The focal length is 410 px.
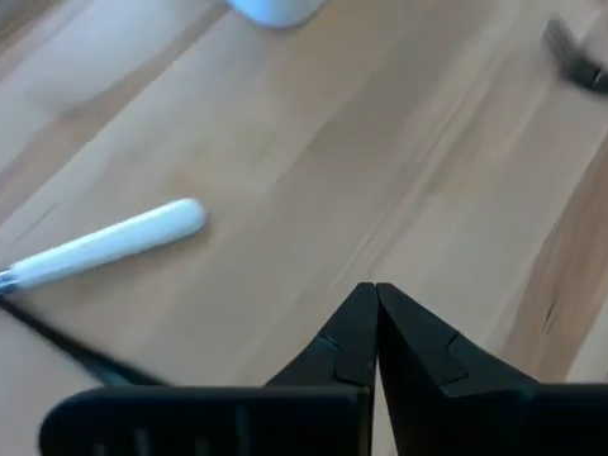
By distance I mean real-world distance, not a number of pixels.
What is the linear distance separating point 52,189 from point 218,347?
112mm

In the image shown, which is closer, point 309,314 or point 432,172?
point 309,314

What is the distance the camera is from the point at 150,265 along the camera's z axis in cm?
20.2

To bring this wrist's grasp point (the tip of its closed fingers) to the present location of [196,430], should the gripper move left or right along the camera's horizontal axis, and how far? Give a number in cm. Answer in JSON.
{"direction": "left", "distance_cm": 2.9}

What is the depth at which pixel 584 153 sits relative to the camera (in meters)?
0.227

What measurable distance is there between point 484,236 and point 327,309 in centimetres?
9.3

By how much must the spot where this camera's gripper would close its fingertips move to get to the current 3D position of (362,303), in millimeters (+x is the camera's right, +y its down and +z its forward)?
(-7, -4, -19)

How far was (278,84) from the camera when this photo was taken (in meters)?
0.230

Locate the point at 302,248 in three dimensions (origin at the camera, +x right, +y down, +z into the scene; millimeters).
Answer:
(-1, 10, 206)

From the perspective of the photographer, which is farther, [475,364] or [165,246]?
[165,246]

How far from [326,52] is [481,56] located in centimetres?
9.5

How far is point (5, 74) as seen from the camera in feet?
0.737

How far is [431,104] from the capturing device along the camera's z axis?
0.759ft

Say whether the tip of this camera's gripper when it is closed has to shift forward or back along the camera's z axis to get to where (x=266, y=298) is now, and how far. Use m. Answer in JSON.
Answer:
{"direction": "forward", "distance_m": 0.091}

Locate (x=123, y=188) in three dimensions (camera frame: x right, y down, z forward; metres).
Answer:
(-0.089, -0.020, 0.211)

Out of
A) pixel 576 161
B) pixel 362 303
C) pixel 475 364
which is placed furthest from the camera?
pixel 576 161

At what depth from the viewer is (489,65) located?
0.788 ft

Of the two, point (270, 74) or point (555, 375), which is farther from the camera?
point (270, 74)

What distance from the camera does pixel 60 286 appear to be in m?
0.197

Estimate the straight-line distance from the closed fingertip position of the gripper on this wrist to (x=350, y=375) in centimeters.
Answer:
5.1

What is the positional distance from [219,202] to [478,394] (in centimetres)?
17.9

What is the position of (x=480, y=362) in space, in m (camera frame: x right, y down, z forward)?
(0.028, 0.021, 0.062)

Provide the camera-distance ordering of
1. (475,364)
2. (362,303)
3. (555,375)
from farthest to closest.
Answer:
(555,375)
(362,303)
(475,364)

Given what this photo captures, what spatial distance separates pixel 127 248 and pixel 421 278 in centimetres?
14.3

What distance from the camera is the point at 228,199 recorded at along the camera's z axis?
0.212 m

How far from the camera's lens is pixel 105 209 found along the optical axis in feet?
0.681

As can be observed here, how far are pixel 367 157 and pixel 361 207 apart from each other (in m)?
0.029
